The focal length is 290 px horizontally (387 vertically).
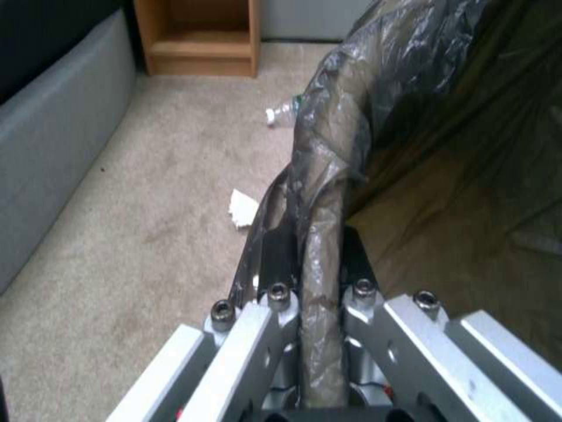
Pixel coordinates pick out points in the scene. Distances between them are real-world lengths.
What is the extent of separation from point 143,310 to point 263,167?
37.3 cm

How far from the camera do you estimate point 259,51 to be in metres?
1.123

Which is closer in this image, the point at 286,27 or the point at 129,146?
the point at 129,146

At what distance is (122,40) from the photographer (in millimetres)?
852

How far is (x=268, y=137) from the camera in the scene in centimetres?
82.2

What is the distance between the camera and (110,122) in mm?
783

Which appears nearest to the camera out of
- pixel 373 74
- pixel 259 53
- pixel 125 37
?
pixel 373 74

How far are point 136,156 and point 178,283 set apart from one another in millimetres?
347

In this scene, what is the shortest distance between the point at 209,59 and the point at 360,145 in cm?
105.2

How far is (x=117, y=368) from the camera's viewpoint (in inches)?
17.52

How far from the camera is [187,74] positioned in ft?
3.470

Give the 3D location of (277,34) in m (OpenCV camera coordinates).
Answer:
(-0.024, -0.604, 1.294)

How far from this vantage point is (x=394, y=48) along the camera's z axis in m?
0.121

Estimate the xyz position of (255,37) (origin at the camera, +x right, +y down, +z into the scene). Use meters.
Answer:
(-0.096, -0.470, 1.024)

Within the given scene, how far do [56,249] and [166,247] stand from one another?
212mm

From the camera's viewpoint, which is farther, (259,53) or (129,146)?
(259,53)

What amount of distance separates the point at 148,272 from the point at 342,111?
521 millimetres

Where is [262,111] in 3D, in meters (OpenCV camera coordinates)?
(-0.062, -0.242, 0.907)

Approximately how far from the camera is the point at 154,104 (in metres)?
0.909

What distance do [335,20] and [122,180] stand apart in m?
1.008

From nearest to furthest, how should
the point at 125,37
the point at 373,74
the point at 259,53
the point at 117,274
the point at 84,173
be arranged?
the point at 373,74 < the point at 117,274 < the point at 84,173 < the point at 125,37 < the point at 259,53

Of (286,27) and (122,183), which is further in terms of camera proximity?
(286,27)

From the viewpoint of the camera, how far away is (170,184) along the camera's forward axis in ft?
2.263
